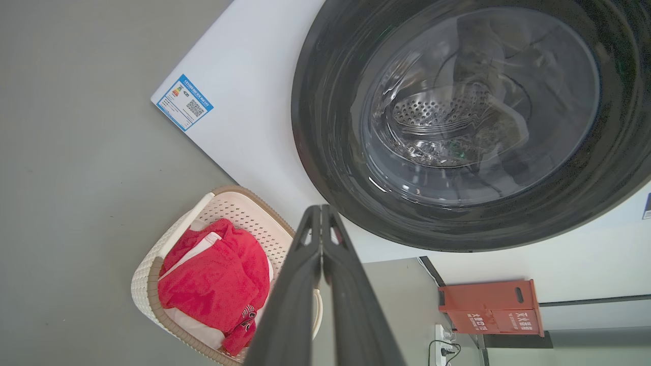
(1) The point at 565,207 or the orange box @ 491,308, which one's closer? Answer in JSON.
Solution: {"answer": "point at 565,207"}
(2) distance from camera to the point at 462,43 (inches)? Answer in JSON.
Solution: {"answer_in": 11.8}
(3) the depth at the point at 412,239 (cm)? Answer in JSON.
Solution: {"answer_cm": 47.1}
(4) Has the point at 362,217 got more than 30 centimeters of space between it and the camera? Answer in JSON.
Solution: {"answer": true}
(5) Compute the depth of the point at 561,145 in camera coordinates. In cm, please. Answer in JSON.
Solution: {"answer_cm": 33.4}
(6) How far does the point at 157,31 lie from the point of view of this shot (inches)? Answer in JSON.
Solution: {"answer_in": 21.1}
